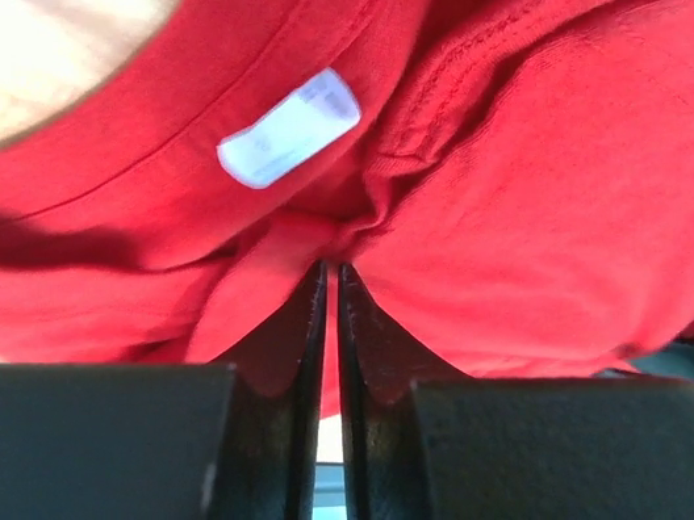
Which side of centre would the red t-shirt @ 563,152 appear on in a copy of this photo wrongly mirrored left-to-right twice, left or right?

right

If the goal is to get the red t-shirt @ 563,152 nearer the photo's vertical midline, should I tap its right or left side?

right

